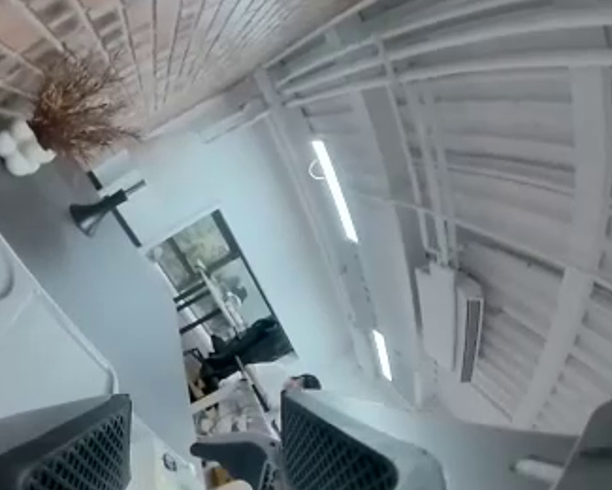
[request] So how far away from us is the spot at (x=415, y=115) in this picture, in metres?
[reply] 2.135 m
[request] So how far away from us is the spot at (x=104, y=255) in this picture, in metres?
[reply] 0.604 m
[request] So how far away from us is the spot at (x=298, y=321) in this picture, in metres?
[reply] 4.681 m
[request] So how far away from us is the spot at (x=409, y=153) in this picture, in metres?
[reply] 2.291 m
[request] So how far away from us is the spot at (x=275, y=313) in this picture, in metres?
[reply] 4.485 m
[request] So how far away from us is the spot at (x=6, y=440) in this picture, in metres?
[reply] 0.038 m
